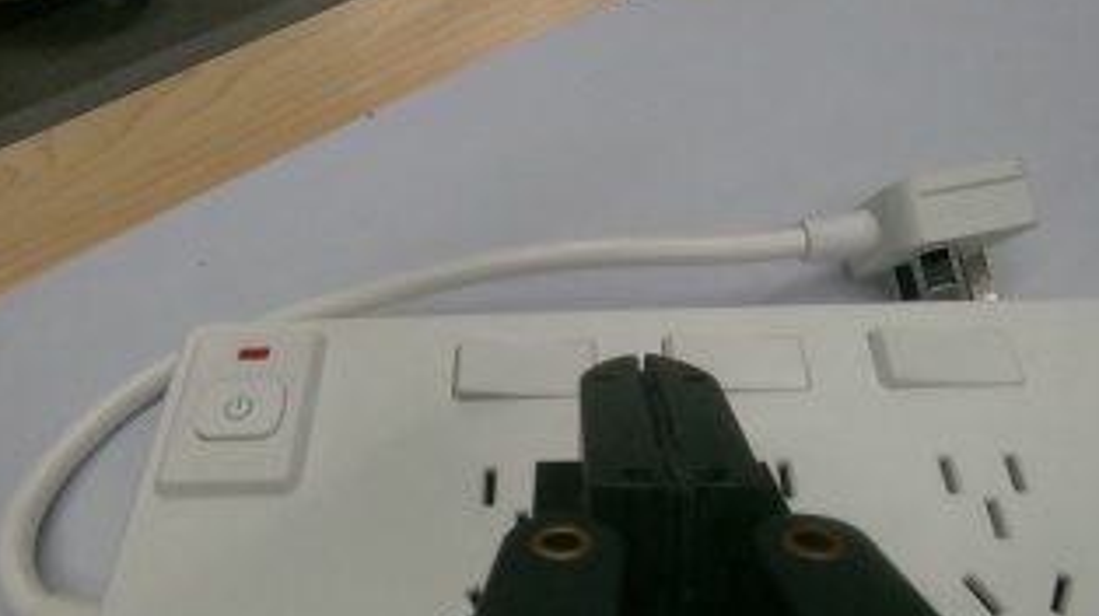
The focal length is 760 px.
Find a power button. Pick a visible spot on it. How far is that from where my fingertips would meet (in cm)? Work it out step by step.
Where the fingertips would meet: at (625, 428), depth ≈ 11.4 cm
Power button: at (243, 404), depth ≈ 15.5 cm
Ahead = object depth - fingertip depth = 15.5 - 11.4 = 4.1 cm
Right of the fingertips ≈ -7.4 cm
Down from the fingertips ≈ -0.2 cm
Total distance = √(ahead² + right² + down²) = √(4.1² + (-7.4)² + (-0.2)²) = 8.5 cm
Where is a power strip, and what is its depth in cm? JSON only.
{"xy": [985, 428], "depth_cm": 15.0}
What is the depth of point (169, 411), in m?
0.158
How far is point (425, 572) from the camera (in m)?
0.139
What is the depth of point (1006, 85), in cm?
24.3
